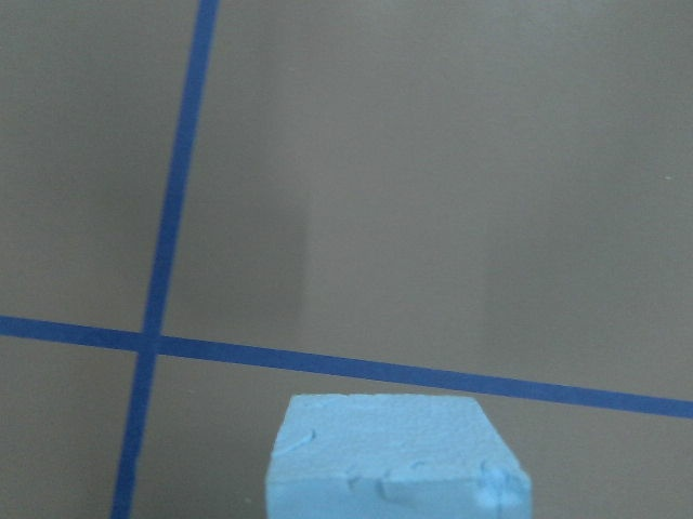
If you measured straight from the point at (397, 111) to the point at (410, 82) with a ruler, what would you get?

17 mm

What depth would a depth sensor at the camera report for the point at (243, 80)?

258 mm

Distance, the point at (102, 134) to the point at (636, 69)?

288 mm

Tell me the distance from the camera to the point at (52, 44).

250 mm

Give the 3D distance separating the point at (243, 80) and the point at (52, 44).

95 mm

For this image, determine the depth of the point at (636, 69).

277 mm

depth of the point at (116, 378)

259 mm

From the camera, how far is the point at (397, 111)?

267 mm

